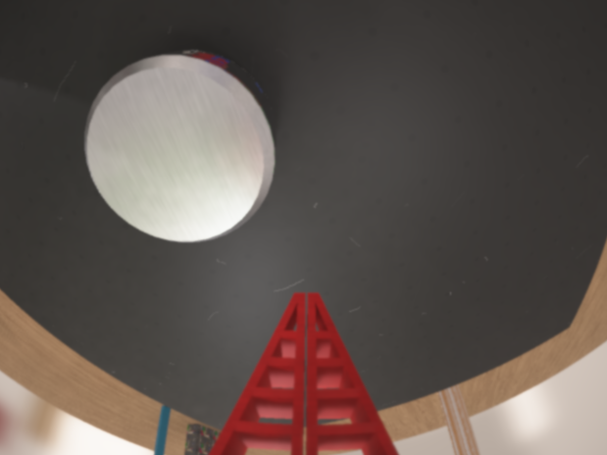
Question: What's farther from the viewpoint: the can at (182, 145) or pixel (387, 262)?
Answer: pixel (387, 262)

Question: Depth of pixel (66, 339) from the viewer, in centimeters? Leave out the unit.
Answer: 25.1

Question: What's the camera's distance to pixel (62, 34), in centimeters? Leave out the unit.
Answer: 9.3

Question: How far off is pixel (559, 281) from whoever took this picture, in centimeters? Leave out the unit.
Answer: 23.8

